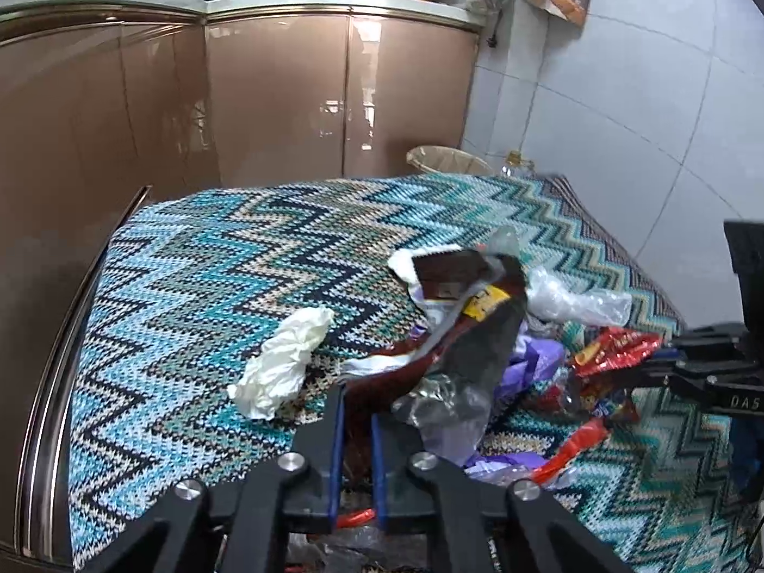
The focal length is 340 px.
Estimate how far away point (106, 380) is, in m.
0.175
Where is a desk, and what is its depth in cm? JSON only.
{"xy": [189, 291], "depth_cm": 23.8}
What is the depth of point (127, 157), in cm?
39.1
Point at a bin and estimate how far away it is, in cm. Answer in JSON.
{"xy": [445, 161], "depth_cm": 105.7}
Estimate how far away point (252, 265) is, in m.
0.262
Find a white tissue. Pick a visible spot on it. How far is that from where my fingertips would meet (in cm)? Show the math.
Where the fingertips would meet: at (357, 395), depth: about 13.1 cm
White tissue: at (281, 362), depth: about 17.1 cm
Ahead = object depth - fingertip depth = 17.1 - 13.1 = 4.0 cm
Right of the fingertips: about -4.0 cm
Down from the fingertips: about -0.6 cm
Straight-line distance = sqrt(ahead^2 + right^2 + down^2) = sqrt(4.0^2 + (-4.0)^2 + (-0.6)^2) = 5.7 cm
